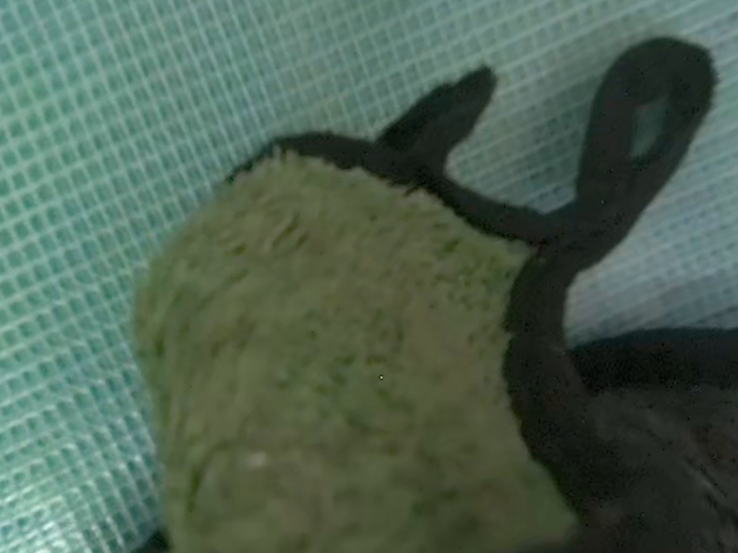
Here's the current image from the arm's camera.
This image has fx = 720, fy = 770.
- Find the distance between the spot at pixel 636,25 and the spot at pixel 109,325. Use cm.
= 10.4
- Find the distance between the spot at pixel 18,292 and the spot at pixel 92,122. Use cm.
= 2.9
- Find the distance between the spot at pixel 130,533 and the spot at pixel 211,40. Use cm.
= 8.1
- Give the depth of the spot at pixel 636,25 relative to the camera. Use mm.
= 131
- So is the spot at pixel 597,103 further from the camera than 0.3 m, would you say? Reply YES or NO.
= NO
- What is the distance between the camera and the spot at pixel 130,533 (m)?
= 0.124
